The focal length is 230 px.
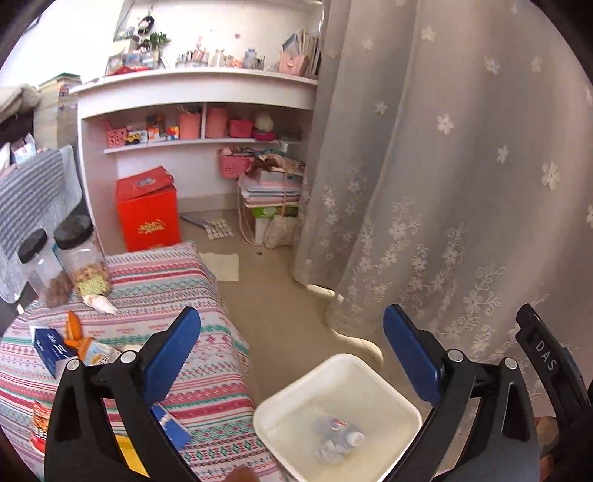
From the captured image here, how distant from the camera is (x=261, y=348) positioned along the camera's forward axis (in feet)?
2.07

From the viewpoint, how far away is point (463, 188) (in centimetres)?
34.4

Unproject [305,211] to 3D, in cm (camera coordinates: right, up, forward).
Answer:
(5.0, 12.9, 86.1)

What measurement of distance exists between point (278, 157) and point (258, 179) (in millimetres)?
129

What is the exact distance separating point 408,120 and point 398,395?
0.51 metres

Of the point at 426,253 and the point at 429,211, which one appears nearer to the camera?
the point at 429,211

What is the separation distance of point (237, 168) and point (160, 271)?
70.8 cm

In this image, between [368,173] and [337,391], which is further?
[368,173]

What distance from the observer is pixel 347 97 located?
20.35 inches

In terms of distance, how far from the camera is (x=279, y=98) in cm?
68.9

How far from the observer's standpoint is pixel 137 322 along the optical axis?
1.117ft

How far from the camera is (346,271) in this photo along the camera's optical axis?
0.60 metres

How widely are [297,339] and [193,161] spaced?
995mm

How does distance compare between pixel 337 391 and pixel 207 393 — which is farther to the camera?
pixel 337 391

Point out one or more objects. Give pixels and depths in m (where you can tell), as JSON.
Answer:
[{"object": "crumpled wrapper", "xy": [338, 441]}, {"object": "red box", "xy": [148, 210], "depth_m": 0.754}, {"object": "blue packet", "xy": [173, 425]}, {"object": "lace curtain", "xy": [445, 185]}, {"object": "white square bin", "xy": [374, 378], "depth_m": 0.333}, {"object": "blue carton", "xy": [47, 346]}]

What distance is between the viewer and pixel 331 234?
71.6 cm

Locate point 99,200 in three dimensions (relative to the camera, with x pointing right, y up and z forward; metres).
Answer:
(-0.801, 0.185, 0.685)

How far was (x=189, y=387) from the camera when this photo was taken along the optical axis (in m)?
0.27
